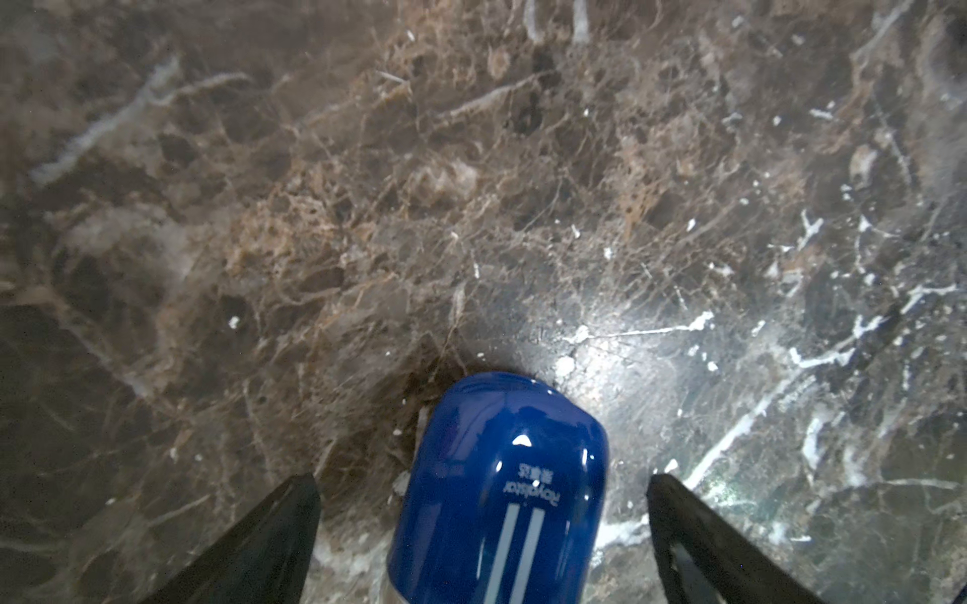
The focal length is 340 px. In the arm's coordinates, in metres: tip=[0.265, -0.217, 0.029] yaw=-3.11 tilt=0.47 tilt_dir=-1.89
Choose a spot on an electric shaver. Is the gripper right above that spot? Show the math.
Electric shaver: at (502, 492)
Going straight down, the gripper lands at: (480, 492)
Gap right in the image ≈ 0.004 m
Gap up in the image ≈ 0.005 m
Image right, in the arm's axes = (cos(yaw), sin(yaw)) = (cos(-3.11), sin(-3.11)) = (-1.000, -0.032)
Image up, in the arm's axes = (-sin(yaw), cos(yaw)) = (0.032, -1.000)
Move = gap right · image right + gap up · image up = 0.004 · (-1.000, -0.032) + 0.005 · (0.032, -1.000) = (-0.004, -0.005) m
New position = tip + move = (0.265, -0.217) + (-0.004, -0.005) = (0.261, -0.222) m
Distance to move = √((-0.004)² + (-0.005)²) = 0.006 m
Lined up (within 0.02 m)? 0.006 < 0.02, so yes
